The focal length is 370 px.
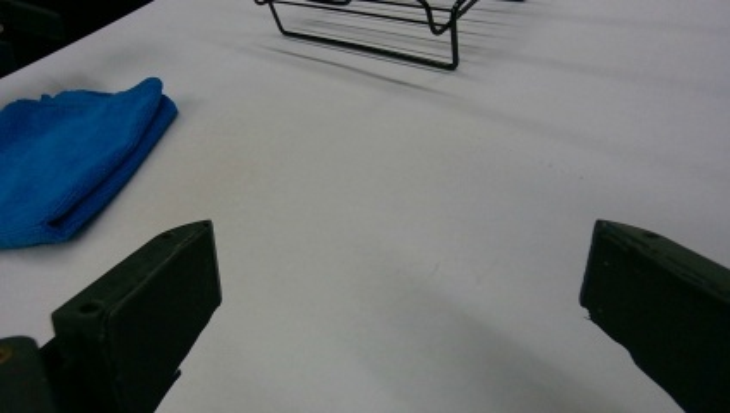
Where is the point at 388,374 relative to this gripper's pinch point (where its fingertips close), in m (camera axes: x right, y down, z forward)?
(0.000, 0.055, 0.029)

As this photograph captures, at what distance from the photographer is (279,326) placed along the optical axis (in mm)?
164

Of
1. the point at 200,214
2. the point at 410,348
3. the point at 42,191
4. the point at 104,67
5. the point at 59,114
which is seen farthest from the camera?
the point at 104,67

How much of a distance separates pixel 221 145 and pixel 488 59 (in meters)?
0.199

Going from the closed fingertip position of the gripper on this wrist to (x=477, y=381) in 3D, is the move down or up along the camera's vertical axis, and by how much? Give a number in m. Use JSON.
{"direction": "down", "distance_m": 0.054}

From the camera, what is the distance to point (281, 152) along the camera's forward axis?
0.247 meters

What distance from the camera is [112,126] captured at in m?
0.287

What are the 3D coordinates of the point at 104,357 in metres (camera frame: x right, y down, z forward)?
(-0.039, 0.023, 0.056)

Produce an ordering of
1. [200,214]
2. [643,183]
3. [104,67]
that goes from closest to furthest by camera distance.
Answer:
[643,183], [200,214], [104,67]

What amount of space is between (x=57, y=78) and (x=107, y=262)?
35.9 cm

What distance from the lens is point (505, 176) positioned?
190mm

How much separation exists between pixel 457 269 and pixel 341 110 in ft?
0.484

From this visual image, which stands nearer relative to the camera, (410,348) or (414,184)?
(410,348)

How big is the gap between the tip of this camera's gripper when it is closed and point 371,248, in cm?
6.9

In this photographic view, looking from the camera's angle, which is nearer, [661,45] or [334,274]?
[334,274]

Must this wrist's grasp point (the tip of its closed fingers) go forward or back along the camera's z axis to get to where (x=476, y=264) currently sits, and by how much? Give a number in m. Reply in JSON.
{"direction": "forward", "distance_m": 0.050}

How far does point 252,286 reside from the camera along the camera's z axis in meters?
0.182

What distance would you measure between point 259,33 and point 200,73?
0.077 metres

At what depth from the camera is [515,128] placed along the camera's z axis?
8.32 inches

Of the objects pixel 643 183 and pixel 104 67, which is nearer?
pixel 643 183

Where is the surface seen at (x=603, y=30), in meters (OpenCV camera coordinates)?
(0.164, -0.121, 0.253)

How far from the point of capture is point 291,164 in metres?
0.236

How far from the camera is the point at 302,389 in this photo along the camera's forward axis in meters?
0.144

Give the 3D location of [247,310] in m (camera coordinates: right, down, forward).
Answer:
(-0.054, 0.048, 0.174)

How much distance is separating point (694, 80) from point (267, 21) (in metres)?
0.372

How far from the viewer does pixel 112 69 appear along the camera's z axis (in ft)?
1.361

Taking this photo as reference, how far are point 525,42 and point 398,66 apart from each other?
92mm
